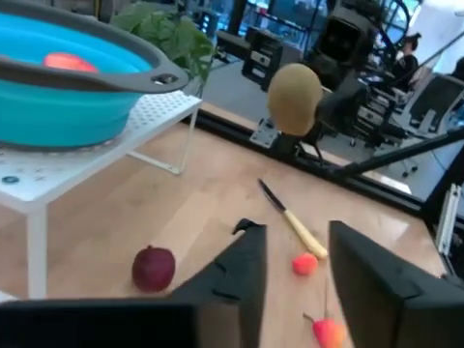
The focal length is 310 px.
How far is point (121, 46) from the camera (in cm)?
33.6
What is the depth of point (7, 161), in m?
0.228
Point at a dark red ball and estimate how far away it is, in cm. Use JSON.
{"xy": [154, 260], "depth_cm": 32.1}
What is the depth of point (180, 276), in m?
0.364
